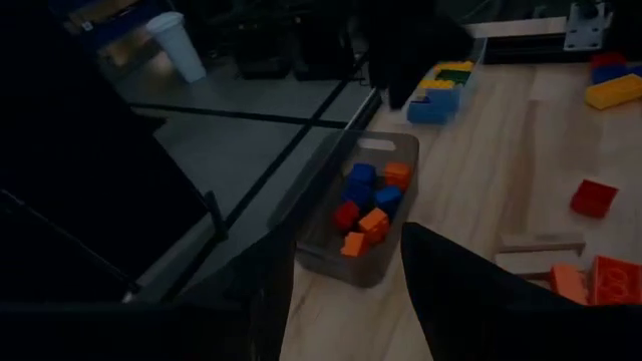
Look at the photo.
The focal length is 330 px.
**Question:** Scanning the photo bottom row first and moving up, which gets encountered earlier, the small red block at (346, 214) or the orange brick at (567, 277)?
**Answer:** the orange brick

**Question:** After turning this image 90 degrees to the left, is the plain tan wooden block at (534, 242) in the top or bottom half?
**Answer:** top

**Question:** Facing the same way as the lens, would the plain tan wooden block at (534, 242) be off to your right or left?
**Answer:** right

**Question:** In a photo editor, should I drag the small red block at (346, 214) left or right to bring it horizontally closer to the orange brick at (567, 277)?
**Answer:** right

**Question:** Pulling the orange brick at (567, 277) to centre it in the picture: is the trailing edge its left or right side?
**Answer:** right

